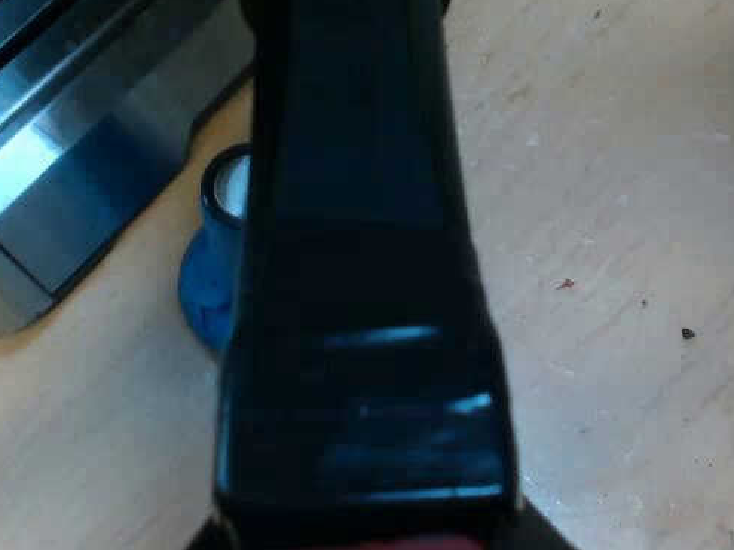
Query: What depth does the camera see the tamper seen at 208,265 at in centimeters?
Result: 26 cm
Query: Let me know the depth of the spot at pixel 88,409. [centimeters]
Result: 26 cm
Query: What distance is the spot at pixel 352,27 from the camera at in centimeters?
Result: 10 cm
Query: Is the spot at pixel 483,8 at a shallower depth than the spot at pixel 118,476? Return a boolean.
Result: false
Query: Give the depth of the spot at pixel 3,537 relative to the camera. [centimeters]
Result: 24 cm
